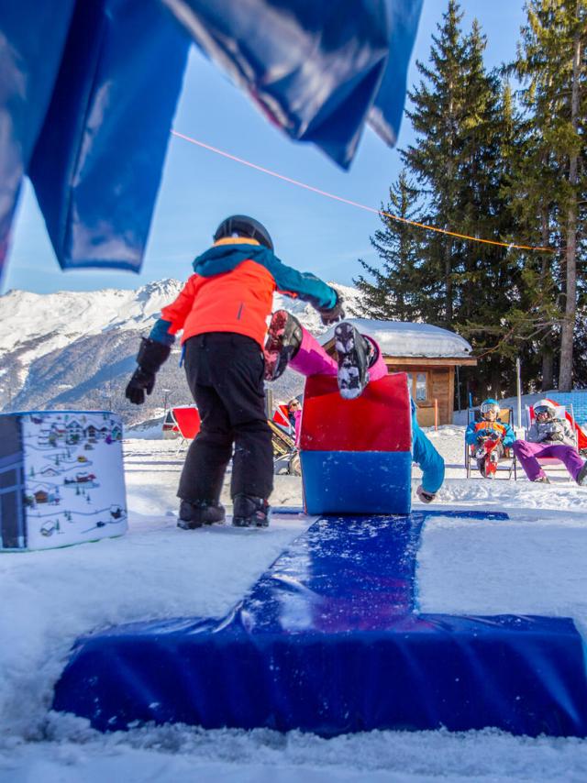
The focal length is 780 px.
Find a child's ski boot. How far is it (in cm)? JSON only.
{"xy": [352, 360], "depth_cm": 278.3}
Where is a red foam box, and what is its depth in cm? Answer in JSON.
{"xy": [357, 416], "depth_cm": 288.2}
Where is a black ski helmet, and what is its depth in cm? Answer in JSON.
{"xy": [244, 229], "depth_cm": 275.7}
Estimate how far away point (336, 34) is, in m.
1.612
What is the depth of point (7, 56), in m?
1.576
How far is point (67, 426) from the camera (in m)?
2.339
